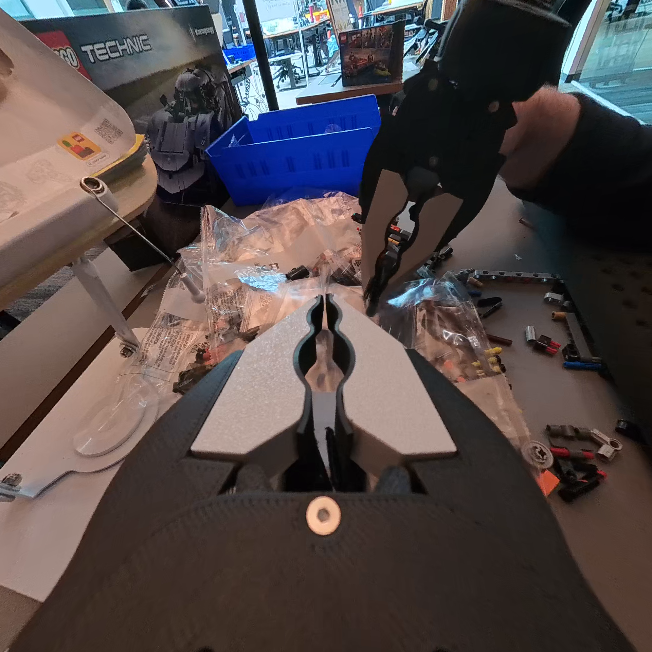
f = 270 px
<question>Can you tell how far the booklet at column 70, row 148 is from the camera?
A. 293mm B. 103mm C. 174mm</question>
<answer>C.</answer>
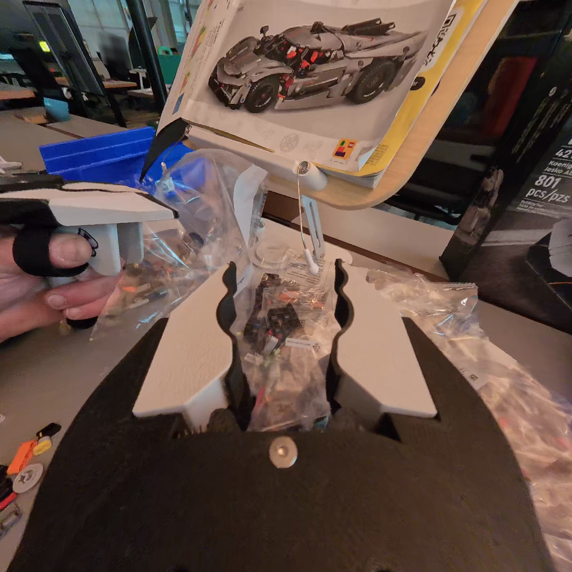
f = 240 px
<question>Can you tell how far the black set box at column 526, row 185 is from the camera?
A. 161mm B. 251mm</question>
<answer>B.</answer>
